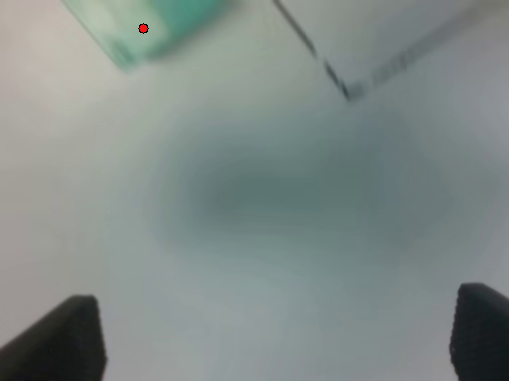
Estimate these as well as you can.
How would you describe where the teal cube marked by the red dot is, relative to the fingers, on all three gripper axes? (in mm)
left: 50, up: 76, forward: 89

